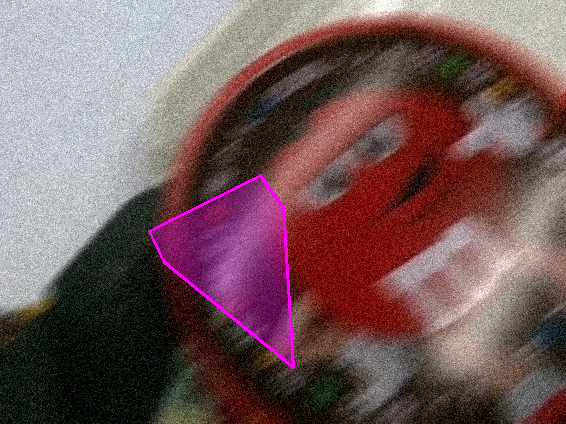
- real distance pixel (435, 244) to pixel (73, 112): 24cm.
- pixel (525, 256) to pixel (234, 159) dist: 4cm.
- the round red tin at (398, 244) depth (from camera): 7cm.
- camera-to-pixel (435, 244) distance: 7cm.
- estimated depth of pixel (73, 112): 28cm.
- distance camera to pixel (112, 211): 26cm.
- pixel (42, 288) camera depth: 25cm.
